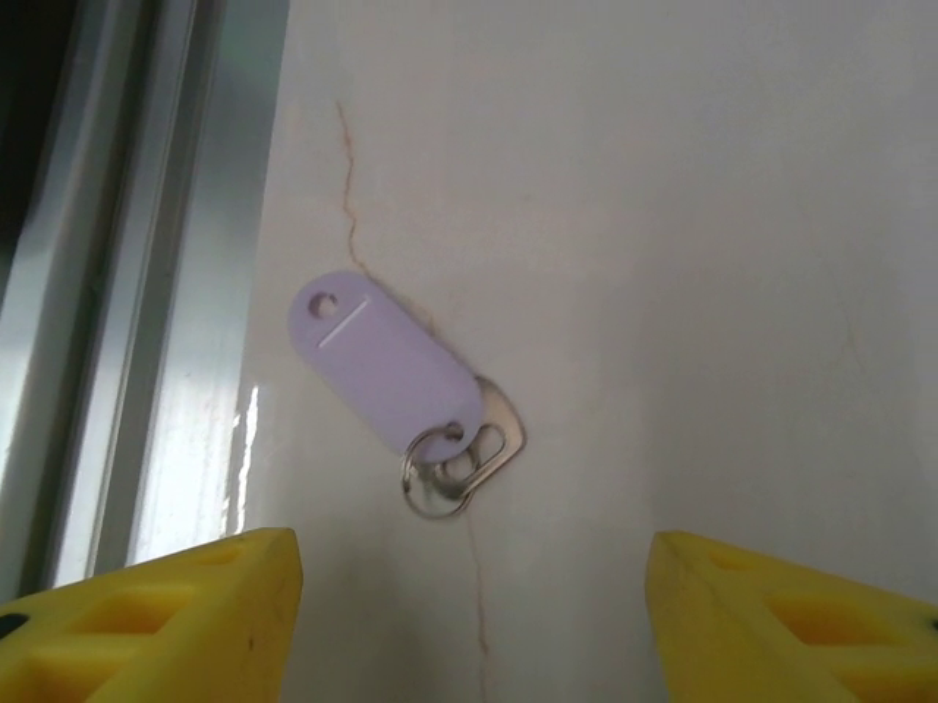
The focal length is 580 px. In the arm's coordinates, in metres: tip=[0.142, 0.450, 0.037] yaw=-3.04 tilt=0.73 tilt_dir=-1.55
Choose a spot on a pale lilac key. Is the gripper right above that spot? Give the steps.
Pale lilac key: at (389, 366)
Going straight down, the gripper lands at: (465, 546)
Offset right in the image ≈ -0.016 m
Offset up in the image ≈ 0.038 m
Image right, in the arm's axes = (cos(yaw), sin(yaw)) = (cos(-3.04), sin(-3.04)) = (-0.995, -0.101)
Image up, in the arm's axes = (-sin(yaw), cos(yaw)) = (0.101, -0.995)
Move = offset right * image right + offset up * image up = -0.016 * (-0.995, -0.101) + 0.038 * (0.101, -0.995) = (0.020, -0.036) m
Target = tip + move = (0.142, 0.450) + (0.020, -0.036) = (0.162, 0.414) m
Length of the move = sqrt(0.020^2 + (-0.036)^2) = 0.041 m
Lined up (within 0.02 m)? 0.041 >= 0.02, so no
